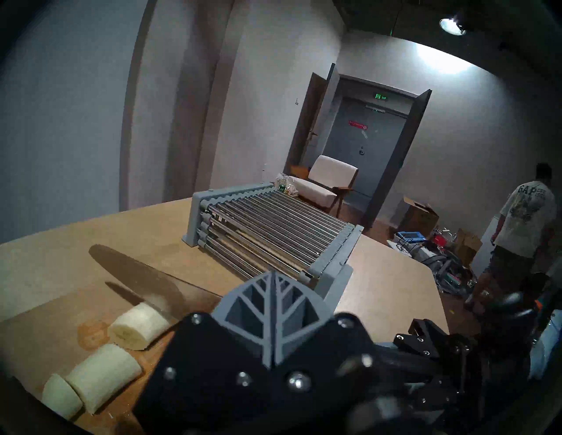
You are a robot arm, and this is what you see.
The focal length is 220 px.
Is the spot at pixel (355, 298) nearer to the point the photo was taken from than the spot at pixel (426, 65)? Yes
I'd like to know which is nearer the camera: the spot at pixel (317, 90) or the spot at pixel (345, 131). spot at pixel (317, 90)
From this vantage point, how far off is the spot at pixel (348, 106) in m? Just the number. 5.39
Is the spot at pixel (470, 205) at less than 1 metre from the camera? No
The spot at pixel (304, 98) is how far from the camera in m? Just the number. 3.17
